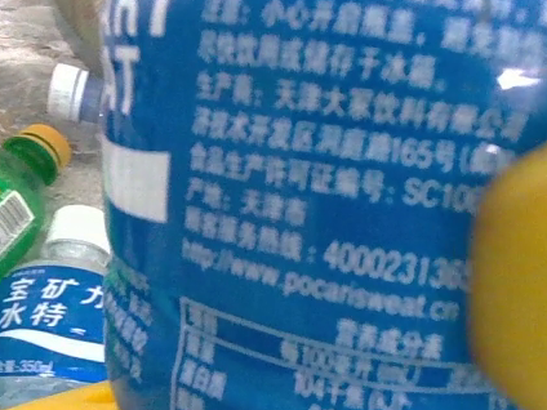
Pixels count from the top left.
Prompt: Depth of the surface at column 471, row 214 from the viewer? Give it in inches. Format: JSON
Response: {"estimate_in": 1.9}

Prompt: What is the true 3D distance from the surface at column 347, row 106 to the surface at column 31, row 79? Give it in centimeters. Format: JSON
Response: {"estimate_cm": 34.2}

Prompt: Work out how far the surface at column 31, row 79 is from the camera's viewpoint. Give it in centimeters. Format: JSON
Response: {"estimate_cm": 33.7}

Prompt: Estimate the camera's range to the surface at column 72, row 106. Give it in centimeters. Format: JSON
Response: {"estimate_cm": 29.9}

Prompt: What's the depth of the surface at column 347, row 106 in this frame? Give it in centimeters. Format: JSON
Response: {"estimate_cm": 4.7}

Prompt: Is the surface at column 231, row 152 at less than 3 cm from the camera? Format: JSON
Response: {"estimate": false}

